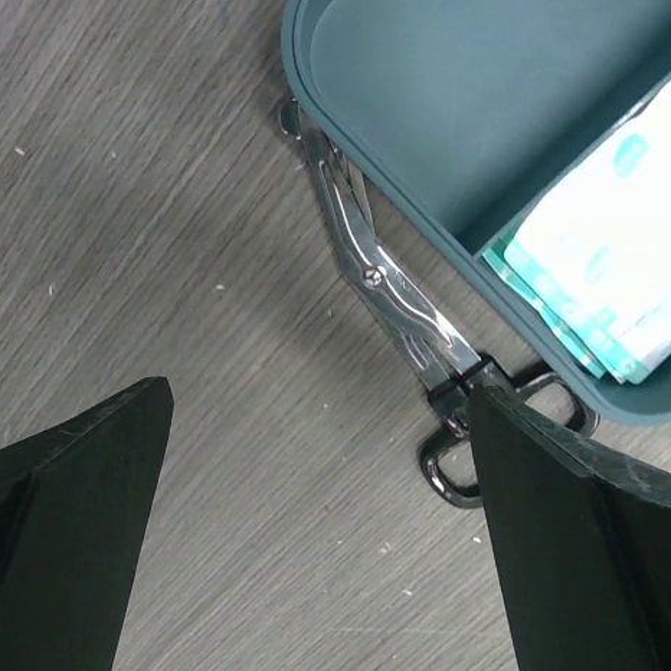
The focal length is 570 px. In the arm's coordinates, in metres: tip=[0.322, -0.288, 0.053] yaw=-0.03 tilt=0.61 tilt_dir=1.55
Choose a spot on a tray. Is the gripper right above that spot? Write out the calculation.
Tray: at (464, 91)
Spot straight below the gripper: (319, 349)
Gap right in the image ≈ 0.040 m
Gap up in the image ≈ 0.078 m
Image right, in the arm's axes = (cos(yaw), sin(yaw)) = (cos(-0.03), sin(-0.03)) = (1.000, -0.030)
Image up, in the arm's axes = (-sin(yaw), cos(yaw)) = (0.030, 1.000)
Move = gap right · image right + gap up · image up = 0.040 · (1.000, -0.030) + 0.078 · (0.030, 1.000) = (0.042, 0.077) m
Target = tip + move = (0.322, -0.288) + (0.042, 0.077) = (0.364, -0.211) m
Length of the move = √(0.042² + 0.077²) = 0.088 m
Lined up (within 0.02 m)? 0.088 ≥ 0.02, so no
